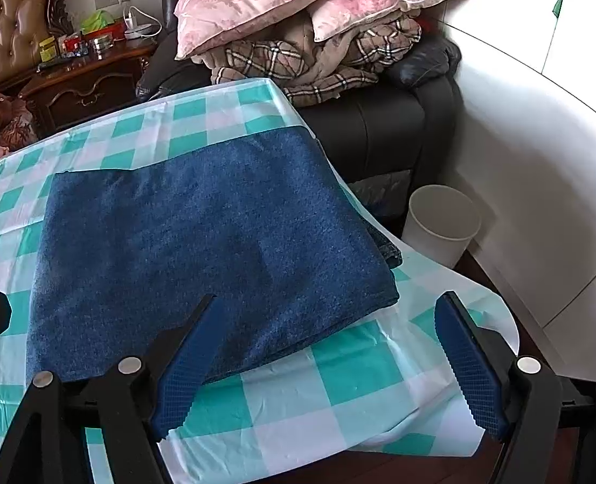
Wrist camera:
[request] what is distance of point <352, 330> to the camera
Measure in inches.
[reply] 9.9
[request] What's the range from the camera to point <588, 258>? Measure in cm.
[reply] 57.2
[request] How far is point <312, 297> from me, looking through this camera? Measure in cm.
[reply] 23.1
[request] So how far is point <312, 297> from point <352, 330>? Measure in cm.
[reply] 4.8
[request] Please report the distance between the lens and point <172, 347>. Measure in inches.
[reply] 3.3
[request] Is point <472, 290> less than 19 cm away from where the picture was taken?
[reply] nope
